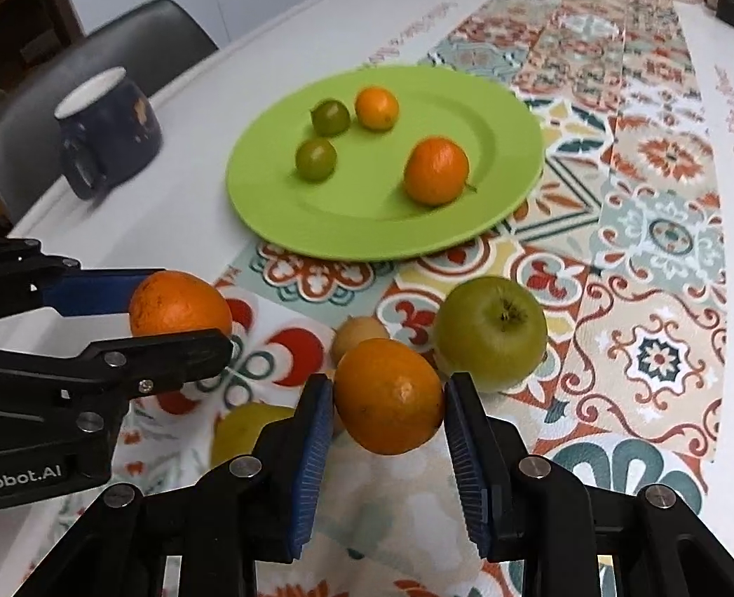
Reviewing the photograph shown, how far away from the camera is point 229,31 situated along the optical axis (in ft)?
3.269

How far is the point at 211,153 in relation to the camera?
0.340m

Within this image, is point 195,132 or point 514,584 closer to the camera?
point 514,584

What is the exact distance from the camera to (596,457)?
0.162 m

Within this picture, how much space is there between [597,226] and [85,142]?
39.3 centimetres

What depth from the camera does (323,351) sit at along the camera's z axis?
0.708ft

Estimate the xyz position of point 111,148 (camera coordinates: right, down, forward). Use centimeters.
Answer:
(-22.1, -12.4, 30.9)

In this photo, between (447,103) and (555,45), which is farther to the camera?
(555,45)

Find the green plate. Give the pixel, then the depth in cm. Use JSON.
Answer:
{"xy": [327, 222], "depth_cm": 24.9}

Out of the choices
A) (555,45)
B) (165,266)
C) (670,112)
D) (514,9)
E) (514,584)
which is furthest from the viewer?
(514,9)

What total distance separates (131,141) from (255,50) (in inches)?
9.69

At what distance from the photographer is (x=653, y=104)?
303mm

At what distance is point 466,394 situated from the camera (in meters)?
0.104

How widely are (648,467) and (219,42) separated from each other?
4.133ft

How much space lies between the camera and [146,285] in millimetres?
149

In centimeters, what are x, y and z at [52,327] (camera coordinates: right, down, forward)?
(-23.0, 2.5, 25.6)

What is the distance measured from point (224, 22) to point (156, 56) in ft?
2.183

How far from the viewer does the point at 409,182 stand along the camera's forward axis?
241mm
